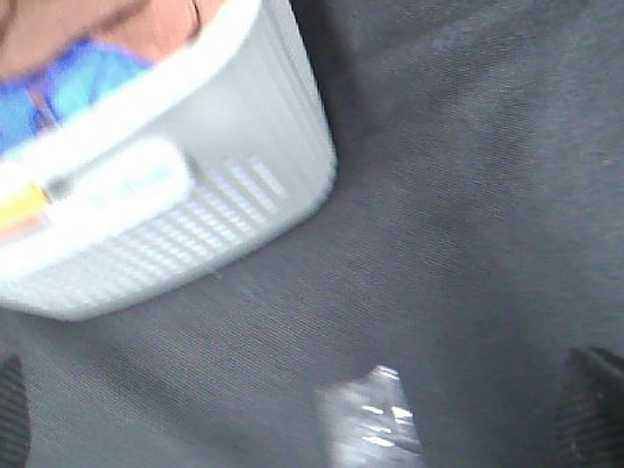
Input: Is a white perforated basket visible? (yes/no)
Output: Yes.
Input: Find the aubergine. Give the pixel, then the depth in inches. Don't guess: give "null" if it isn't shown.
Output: null
